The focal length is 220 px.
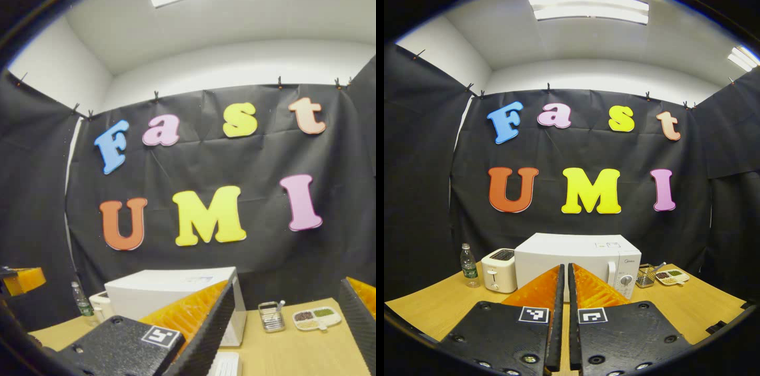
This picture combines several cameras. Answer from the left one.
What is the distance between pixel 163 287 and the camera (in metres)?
0.638

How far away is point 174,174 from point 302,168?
0.662m

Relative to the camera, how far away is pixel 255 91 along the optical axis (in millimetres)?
1113

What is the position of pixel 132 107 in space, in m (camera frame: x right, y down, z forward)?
(-0.426, -0.589, 1.328)

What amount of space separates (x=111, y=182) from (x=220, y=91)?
2.860 ft

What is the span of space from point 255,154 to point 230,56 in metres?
1.206

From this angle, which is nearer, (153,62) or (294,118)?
(294,118)

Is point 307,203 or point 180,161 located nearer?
point 307,203

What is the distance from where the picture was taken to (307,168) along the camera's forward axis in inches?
35.23

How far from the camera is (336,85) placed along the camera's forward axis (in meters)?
0.944

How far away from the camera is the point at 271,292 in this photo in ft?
2.695

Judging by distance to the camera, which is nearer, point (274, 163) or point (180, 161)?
point (274, 163)

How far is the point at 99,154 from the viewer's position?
1255 mm

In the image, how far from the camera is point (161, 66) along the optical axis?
1.700 metres

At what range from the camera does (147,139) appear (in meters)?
1.231

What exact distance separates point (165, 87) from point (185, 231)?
126.6 cm

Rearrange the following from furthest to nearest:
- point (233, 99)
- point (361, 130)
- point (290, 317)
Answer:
1. point (233, 99)
2. point (361, 130)
3. point (290, 317)

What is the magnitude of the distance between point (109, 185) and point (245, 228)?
817 millimetres

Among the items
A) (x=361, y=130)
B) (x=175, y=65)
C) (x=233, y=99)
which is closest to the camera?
(x=361, y=130)

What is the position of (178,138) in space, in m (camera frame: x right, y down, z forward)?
(-0.069, -0.311, 1.187)

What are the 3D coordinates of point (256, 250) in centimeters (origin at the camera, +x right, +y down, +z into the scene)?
(30.2, 32.7, 90.0)

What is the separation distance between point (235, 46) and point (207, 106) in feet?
3.420

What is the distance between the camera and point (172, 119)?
1231 mm
